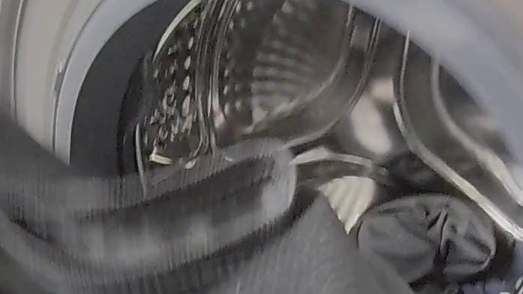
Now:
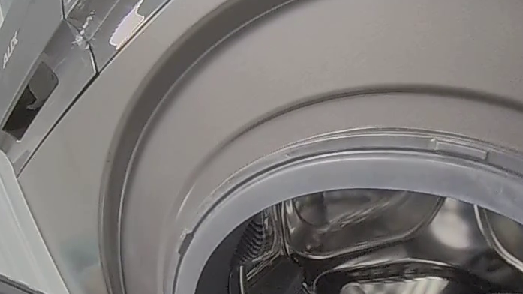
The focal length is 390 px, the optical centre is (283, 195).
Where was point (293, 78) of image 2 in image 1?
out of view
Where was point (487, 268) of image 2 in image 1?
[407, 170]
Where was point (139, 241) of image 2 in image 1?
[26, 90]
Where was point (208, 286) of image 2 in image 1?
[87, 133]
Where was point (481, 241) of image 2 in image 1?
[401, 142]
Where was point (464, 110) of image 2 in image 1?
out of view
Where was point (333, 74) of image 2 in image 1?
out of view
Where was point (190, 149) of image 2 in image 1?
out of view
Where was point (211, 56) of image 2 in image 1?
out of view
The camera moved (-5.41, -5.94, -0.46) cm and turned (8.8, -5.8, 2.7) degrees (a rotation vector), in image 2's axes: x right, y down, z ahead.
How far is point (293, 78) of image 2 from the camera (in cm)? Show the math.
Same point in image 1: out of view, so can't triangulate
Depth ≈ 16.5 cm
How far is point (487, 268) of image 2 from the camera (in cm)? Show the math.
Same point in image 1: (407, 170)
Lens distortion: too large to triangulate
Depth ≈ 42.0 cm
